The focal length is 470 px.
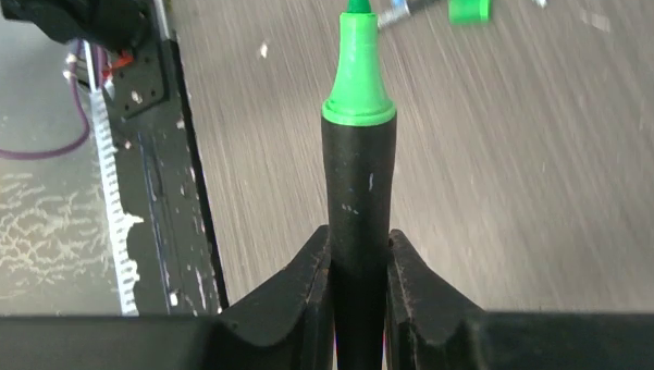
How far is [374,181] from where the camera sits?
101 millimetres

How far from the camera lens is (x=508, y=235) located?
1.118 ft

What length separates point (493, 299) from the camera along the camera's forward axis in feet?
1.121

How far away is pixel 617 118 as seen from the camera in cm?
31.3

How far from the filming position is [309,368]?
3.50 inches

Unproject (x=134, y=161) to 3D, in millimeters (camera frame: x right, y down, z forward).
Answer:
(-207, -25, 529)

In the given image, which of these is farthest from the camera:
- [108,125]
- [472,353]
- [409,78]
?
[108,125]

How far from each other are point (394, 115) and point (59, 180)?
0.588 m

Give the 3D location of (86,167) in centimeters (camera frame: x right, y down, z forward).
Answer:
(-27.5, -2.1, 56.5)

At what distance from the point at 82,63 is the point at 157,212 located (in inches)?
8.81

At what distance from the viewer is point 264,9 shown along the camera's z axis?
0.471m

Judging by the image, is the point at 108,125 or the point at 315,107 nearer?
the point at 315,107

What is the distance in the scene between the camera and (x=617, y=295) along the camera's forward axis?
0.994ft

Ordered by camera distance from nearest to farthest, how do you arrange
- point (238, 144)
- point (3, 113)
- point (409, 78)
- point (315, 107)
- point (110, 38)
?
point (409, 78) → point (315, 107) → point (238, 144) → point (110, 38) → point (3, 113)

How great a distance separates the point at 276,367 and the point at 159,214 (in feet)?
1.530

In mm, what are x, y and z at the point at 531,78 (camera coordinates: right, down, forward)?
(155, -80, 343)

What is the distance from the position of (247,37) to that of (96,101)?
0.215m

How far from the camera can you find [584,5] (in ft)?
1.081

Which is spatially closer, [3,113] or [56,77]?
[56,77]

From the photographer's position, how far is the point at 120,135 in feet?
1.777

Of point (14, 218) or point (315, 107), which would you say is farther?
point (14, 218)

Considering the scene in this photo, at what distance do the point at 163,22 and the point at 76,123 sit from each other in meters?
0.167

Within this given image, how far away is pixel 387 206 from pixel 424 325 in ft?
0.127
